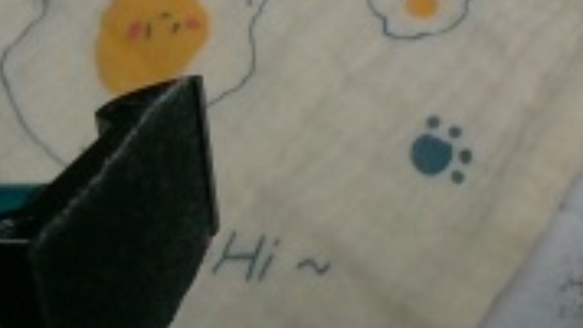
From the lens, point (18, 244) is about 6.9 cm away.
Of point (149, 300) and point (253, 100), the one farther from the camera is point (253, 100).
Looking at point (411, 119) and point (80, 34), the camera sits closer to point (411, 119).
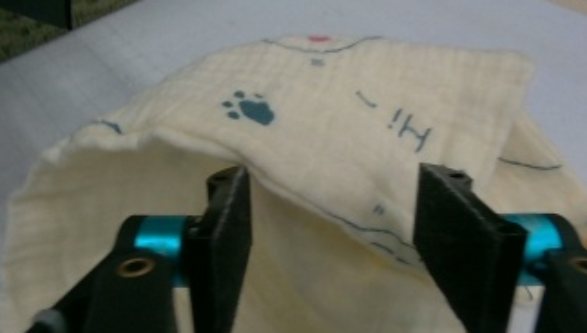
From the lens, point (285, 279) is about 16.4 cm away.
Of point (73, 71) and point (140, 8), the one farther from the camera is point (140, 8).
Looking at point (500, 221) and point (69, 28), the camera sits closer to point (500, 221).
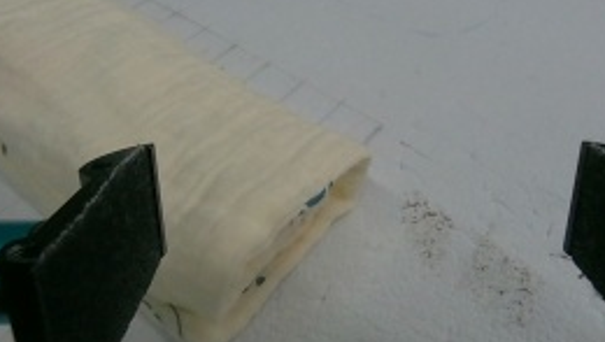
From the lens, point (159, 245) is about 10.1 cm away.
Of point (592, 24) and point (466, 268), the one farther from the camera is point (592, 24).
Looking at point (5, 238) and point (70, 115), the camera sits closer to point (5, 238).
